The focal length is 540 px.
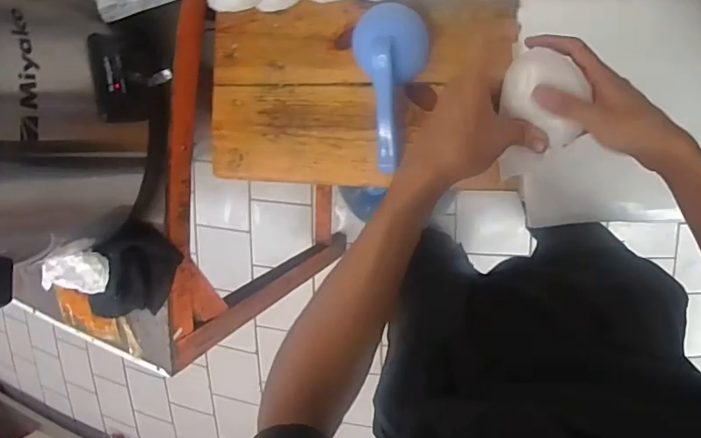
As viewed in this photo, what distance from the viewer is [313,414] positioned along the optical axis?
16.05 inches

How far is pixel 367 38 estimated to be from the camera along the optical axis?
0.65m

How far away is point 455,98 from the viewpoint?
0.43 m

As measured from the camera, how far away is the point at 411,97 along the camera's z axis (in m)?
0.65

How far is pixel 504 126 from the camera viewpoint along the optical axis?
1.449 ft

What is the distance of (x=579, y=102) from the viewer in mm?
417

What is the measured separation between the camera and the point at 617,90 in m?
0.41
